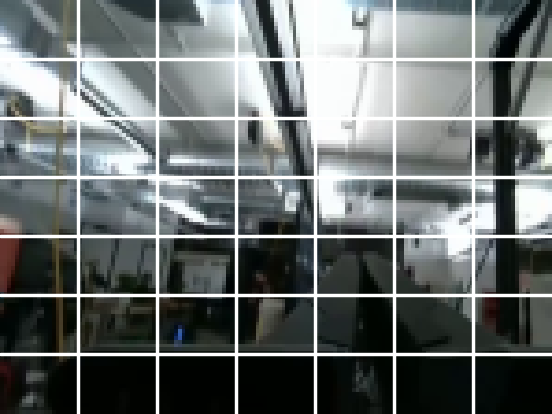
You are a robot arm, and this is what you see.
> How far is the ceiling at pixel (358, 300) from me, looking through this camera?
about 8 cm
